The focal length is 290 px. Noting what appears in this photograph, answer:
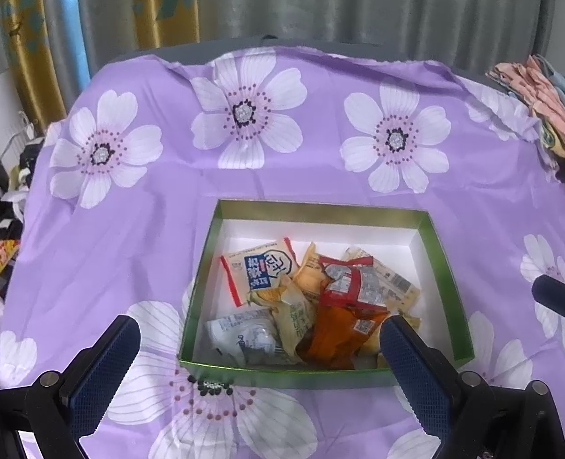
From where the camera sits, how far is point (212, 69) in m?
0.433

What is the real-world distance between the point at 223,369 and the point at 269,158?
16.42 inches

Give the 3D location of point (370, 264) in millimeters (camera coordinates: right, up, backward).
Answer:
(100, -39, -314)

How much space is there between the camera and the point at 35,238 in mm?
344

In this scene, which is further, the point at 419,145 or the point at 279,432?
the point at 419,145

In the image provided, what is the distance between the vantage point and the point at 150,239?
0.372 metres

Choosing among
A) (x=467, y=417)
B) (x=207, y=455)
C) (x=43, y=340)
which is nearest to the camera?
(x=467, y=417)

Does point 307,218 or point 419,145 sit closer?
point 307,218

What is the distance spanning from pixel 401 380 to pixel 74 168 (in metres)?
0.580

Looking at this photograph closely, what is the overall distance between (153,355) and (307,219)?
243 millimetres

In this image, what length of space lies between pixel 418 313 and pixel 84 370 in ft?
1.151

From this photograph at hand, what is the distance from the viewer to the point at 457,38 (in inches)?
29.74

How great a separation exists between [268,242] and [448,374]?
12.26 inches

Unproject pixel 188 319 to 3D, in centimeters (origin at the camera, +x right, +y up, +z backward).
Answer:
(-8.2, -7.9, -23.5)

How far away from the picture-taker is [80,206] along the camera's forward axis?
1.330 feet

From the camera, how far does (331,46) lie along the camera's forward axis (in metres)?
0.541

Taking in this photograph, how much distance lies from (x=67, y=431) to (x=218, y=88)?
0.510 meters

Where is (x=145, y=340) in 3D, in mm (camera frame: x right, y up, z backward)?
(-148, -122, -273)

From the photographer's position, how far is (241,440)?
21.8cm

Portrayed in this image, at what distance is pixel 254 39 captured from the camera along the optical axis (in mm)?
524

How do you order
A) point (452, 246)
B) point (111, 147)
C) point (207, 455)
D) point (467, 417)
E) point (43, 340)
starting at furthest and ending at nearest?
point (111, 147) → point (452, 246) → point (43, 340) → point (207, 455) → point (467, 417)

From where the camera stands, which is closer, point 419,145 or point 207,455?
point 207,455

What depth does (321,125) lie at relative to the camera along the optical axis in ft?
1.686
